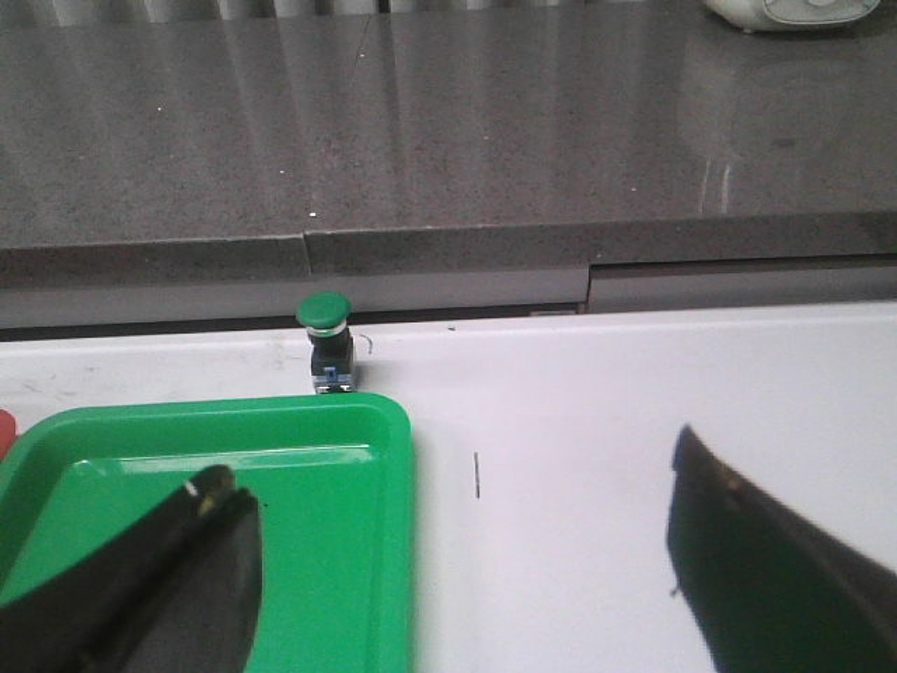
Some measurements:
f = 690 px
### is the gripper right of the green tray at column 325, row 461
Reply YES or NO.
YES

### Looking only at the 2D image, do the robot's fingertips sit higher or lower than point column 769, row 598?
higher

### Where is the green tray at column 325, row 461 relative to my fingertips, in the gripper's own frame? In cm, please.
left: 8.6, down: 18.5, forward: 31.0

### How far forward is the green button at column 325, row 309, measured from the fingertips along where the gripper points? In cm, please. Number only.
36.1

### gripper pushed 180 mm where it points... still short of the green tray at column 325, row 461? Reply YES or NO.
YES

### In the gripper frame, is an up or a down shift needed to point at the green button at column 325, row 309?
down

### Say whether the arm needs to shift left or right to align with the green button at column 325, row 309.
left

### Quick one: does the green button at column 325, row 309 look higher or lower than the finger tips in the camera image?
higher

